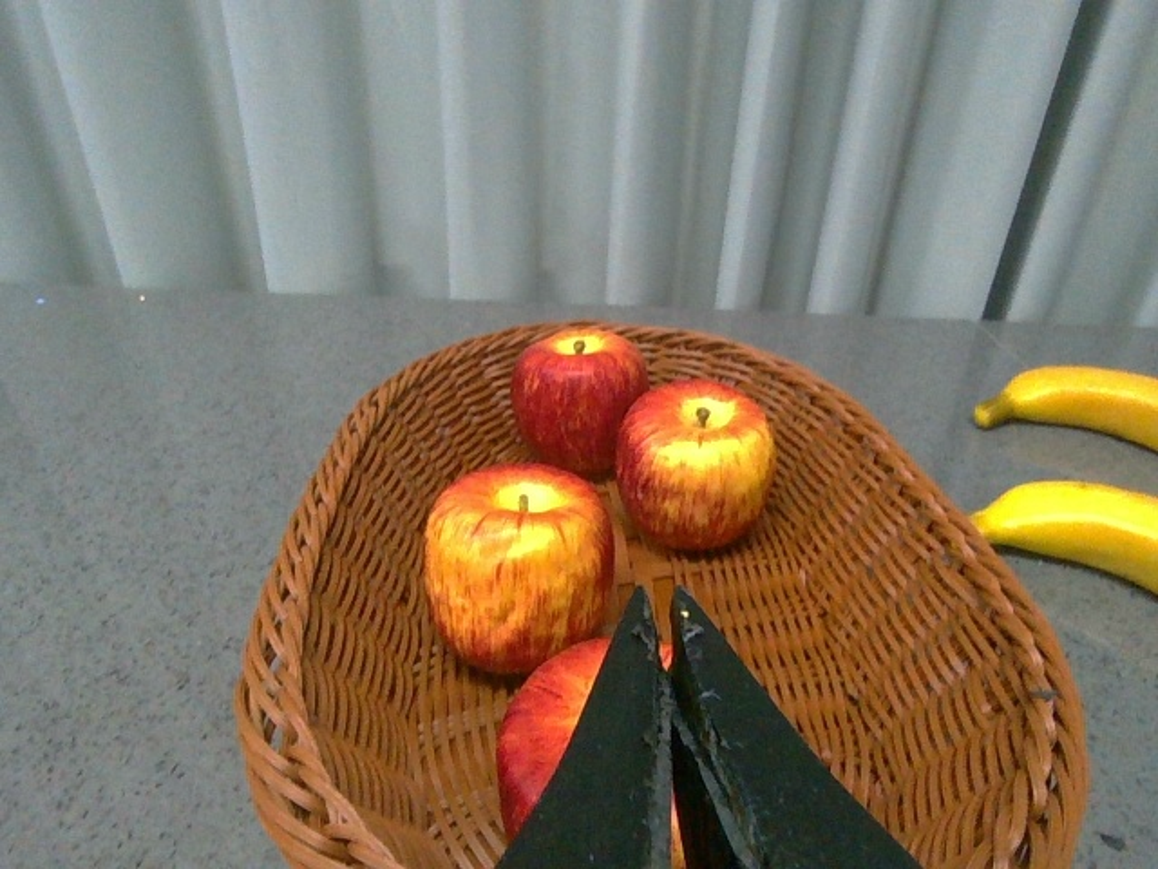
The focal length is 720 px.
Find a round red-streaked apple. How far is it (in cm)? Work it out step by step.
Position in the image: (697, 444)
Edges: (695, 379), (695, 549)
Apparent size = 549 - 379 = 170 px
True size ≈ 7.7 cm
Distance = focal length · true size / apparent size = 720 · 7.7 / 170 = 32.6 cm
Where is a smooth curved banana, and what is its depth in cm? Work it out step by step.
Position in the image: (1099, 525)
Edges: (1063, 559), (1086, 483)
Apparent size = √((1086 - 1063)² + (559 - 483)²) = 79 px
True size ≈ 3.9 cm
Distance = focal length · true size / apparent size = 720 · 3.9 / 79 = 35.5 cm
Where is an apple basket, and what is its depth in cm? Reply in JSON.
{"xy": [901, 647], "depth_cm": 25.6}
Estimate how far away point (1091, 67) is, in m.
0.546
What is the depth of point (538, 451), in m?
0.363
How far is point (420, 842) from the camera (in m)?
0.201
